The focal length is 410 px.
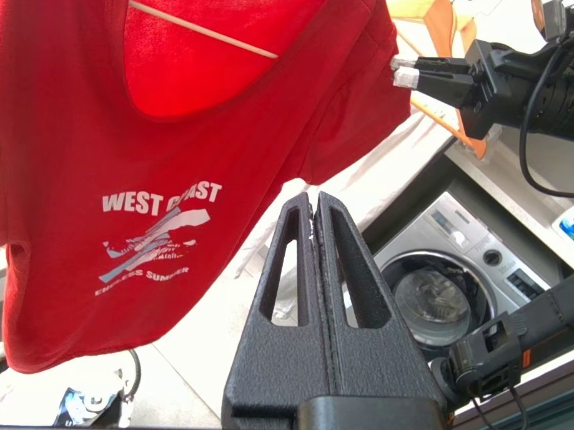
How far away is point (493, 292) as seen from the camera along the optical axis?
1.437 meters

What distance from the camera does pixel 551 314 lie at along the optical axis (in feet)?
1.774

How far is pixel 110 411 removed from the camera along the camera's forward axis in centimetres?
87.3

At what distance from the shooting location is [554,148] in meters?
1.699

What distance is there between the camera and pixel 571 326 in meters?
0.524

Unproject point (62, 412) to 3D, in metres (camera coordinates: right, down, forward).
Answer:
(-0.449, 0.396, 0.792)

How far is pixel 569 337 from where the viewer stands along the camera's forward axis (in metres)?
0.538

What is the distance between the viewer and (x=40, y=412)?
0.767 metres

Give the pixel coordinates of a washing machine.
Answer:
(451, 286)

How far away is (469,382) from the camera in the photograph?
0.621 m

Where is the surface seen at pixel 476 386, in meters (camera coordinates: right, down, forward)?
(0.289, 0.261, 0.621)
